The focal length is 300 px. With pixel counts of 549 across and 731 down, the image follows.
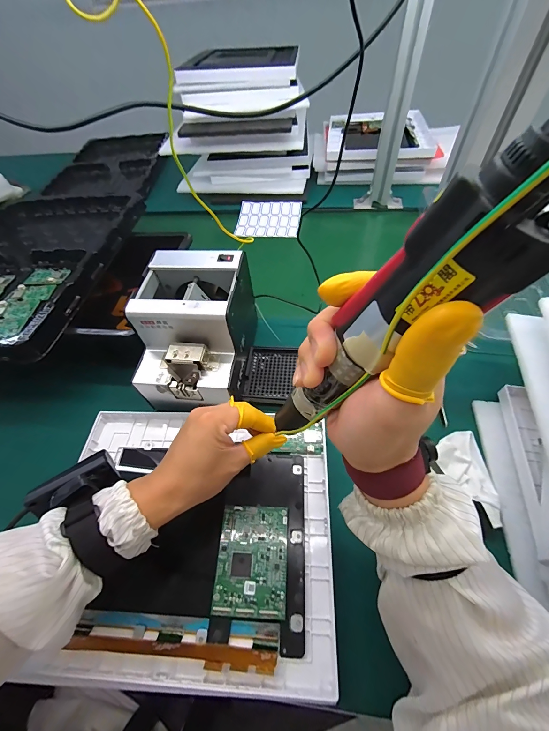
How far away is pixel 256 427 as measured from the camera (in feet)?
0.957

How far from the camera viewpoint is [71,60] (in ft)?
3.556

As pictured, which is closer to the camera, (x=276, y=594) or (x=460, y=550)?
(x=460, y=550)

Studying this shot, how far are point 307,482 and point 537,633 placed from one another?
20.9cm

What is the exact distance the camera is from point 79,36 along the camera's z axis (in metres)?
1.069

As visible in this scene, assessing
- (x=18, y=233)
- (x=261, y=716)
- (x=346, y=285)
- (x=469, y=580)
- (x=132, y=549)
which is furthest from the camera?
(x=18, y=233)

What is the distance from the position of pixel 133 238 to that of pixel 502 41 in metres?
0.790

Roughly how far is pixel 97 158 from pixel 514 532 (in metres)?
1.380

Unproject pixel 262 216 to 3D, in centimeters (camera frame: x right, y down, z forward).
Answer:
(-2.9, -36.7, 74.0)

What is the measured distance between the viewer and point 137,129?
3.664ft

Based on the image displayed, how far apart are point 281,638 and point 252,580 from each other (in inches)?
2.02

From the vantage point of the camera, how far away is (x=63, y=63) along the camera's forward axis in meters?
1.069

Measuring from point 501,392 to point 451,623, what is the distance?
312 millimetres

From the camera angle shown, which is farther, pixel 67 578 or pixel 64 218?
pixel 64 218

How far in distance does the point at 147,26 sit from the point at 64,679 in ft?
6.632

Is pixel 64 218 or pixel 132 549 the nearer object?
pixel 132 549

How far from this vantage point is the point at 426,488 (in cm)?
18.7

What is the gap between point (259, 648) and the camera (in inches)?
10.70

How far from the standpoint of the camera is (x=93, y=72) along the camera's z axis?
1.164 metres

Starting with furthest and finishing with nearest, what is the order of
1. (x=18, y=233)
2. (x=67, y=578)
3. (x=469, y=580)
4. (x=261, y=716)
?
(x=18, y=233), (x=261, y=716), (x=67, y=578), (x=469, y=580)

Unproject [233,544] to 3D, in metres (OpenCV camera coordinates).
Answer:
(-0.042, 0.187, 0.314)

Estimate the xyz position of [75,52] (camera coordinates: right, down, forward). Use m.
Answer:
(-0.713, -1.121, 1.076)

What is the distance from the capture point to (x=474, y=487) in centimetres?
33.8
